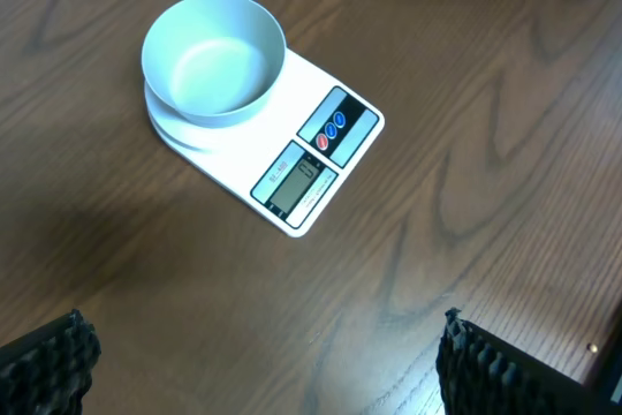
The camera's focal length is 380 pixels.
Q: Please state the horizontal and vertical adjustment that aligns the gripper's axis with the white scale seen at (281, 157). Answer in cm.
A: right by 1.0 and down by 3.9
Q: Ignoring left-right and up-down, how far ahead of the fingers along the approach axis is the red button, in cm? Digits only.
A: 27.4
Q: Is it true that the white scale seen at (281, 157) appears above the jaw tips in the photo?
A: yes
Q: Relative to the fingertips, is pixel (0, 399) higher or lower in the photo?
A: lower
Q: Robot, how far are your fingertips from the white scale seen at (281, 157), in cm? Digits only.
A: 26.4
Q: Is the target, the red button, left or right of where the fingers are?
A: right
